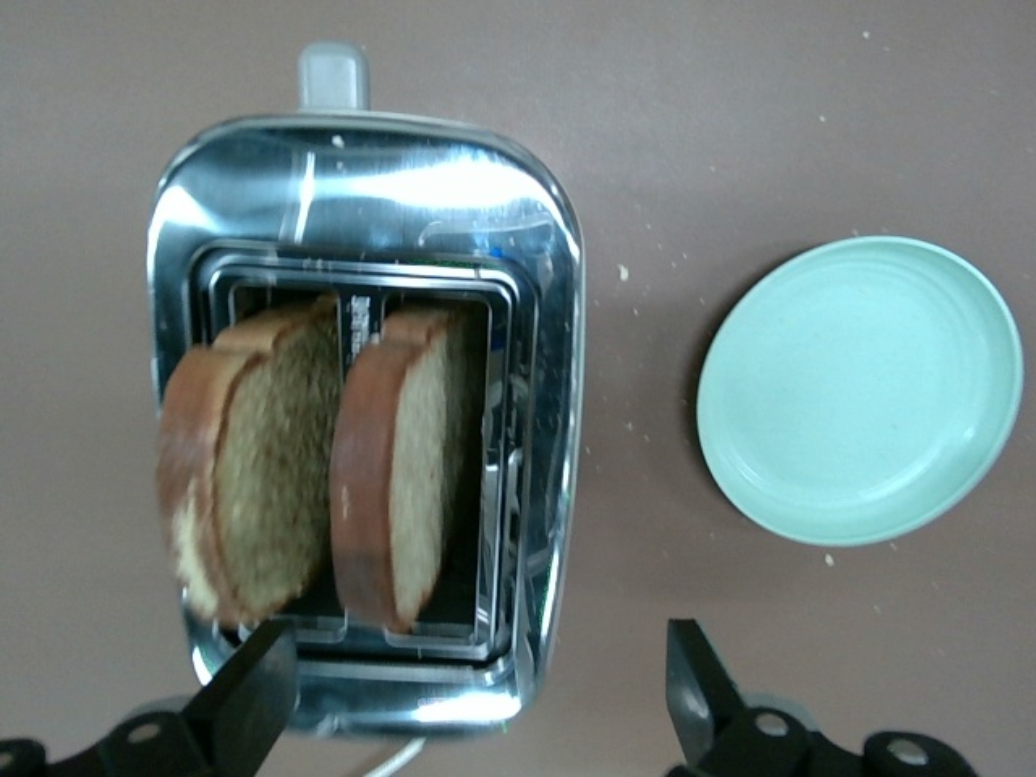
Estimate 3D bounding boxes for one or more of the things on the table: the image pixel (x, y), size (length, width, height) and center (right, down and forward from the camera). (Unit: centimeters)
- mint green plate: [863, 387], [19.4, 19.2, 2.2], [21.2, 0.5, 39.6] cm

